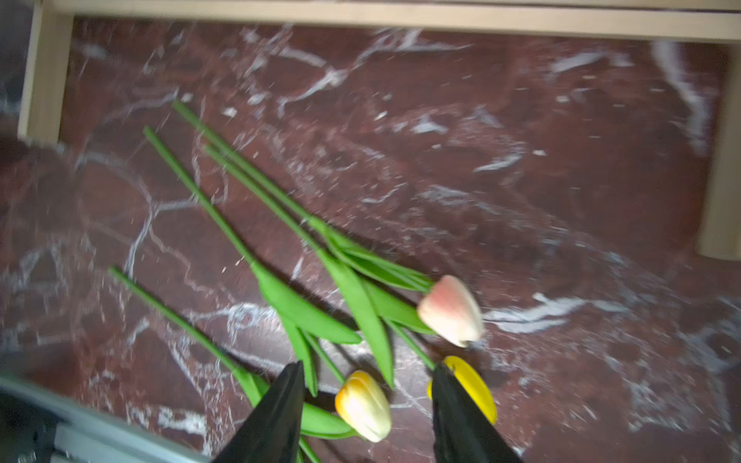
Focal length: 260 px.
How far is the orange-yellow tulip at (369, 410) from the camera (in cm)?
18.3
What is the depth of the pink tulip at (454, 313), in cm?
17.8
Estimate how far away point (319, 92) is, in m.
0.229
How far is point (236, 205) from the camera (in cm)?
24.2
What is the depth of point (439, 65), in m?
0.211
